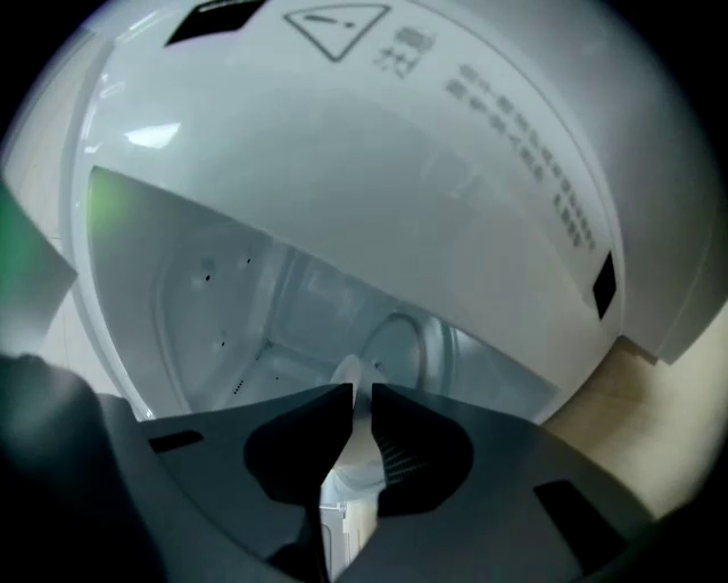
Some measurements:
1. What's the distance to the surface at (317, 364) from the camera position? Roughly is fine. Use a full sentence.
From the lens, the surface at (317, 364) is about 35 centimetres away.
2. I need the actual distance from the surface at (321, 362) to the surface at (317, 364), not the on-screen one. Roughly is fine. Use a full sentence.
The 3D distance between the surface at (321, 362) and the surface at (317, 364) comes to 1 centimetre.
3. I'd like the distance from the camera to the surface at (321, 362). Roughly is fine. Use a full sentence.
The distance between the lens and the surface at (321, 362) is 35 centimetres.
